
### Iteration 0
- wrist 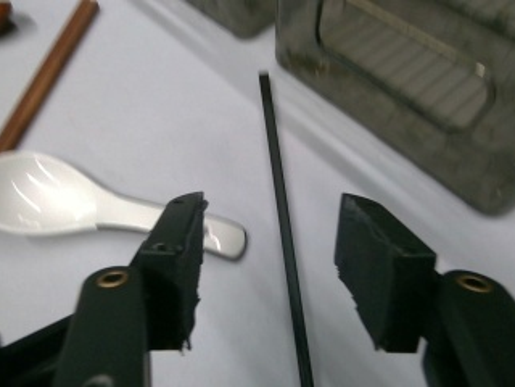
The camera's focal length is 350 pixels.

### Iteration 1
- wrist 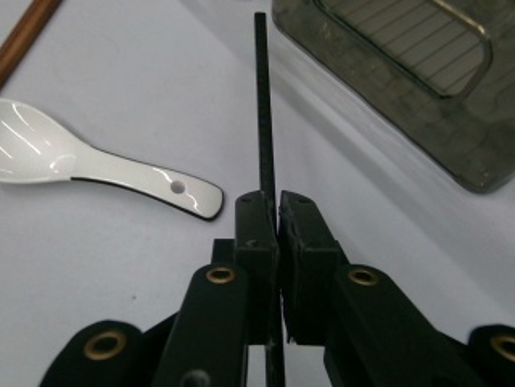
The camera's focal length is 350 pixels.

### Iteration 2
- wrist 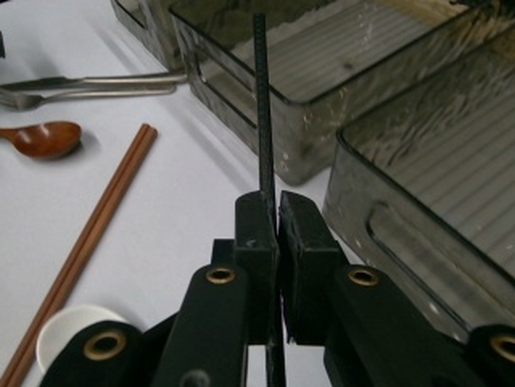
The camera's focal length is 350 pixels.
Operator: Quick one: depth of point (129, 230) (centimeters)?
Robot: 23.8 cm
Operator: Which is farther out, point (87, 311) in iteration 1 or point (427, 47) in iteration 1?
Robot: point (427, 47) in iteration 1
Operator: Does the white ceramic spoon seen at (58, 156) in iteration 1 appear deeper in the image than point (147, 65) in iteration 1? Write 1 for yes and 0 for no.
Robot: 0
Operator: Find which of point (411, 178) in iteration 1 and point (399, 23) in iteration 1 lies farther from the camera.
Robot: point (399, 23) in iteration 1
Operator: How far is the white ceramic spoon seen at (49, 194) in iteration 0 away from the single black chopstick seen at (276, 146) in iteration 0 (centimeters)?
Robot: 11.7 cm
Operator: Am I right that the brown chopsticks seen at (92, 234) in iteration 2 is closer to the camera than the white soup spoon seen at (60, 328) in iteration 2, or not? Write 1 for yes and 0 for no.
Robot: 0
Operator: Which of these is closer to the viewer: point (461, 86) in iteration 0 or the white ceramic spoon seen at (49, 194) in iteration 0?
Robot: the white ceramic spoon seen at (49, 194) in iteration 0
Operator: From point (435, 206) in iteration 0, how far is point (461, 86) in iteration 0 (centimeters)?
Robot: 7.9 cm
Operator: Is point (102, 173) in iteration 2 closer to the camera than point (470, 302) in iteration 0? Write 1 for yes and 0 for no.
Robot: 0
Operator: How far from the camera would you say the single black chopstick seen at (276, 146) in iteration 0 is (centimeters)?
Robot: 18.7 cm
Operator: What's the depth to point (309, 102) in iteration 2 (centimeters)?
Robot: 19.1 cm
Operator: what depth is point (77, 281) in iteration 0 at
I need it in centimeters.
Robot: 15.7 cm
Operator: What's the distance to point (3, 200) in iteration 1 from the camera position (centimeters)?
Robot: 16.1 cm
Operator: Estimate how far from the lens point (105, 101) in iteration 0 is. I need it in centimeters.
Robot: 21.2 cm
